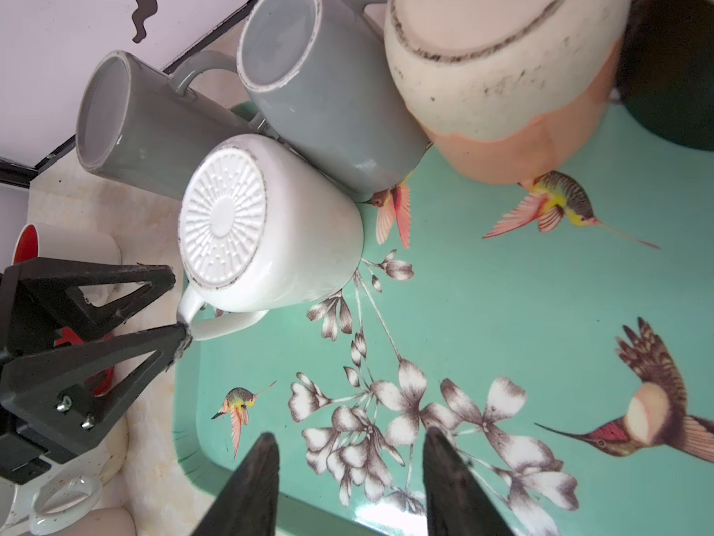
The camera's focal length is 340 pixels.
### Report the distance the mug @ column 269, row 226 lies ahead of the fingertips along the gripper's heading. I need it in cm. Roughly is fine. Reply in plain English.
Moving straight along its axis, the tool tip reaches the level of the mug @ column 269, row 226 after 10cm.

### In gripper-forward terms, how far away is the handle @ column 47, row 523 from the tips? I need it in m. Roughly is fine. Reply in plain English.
Measured along the approach axis, the fingertips are short of the handle @ column 47, row 523 by 0.10m.

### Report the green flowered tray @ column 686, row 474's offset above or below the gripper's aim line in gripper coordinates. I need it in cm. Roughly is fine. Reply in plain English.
In the end effector's frame, the vertical correction needed to align with the green flowered tray @ column 686, row 474 is 6cm down.

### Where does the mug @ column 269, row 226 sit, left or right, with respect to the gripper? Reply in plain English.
The side of the gripper that the mug @ column 269, row 226 is on is the left.

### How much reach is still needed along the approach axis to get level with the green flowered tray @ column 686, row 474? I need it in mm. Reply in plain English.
The fingertips would come level with the green flowered tray @ column 686, row 474 after a forward move of 31mm.

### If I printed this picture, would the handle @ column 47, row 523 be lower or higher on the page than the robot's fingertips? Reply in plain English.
In the picture, the handle @ column 47, row 523 appears lower than the robot's fingertips.

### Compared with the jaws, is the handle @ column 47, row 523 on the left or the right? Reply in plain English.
Horizontally, the handle @ column 47, row 523 is offset from the gripper to the left.

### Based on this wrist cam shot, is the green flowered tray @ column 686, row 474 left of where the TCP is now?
no

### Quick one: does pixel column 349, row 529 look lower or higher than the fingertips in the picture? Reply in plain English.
In the picture, pixel column 349, row 529 appears lower than the fingertips.

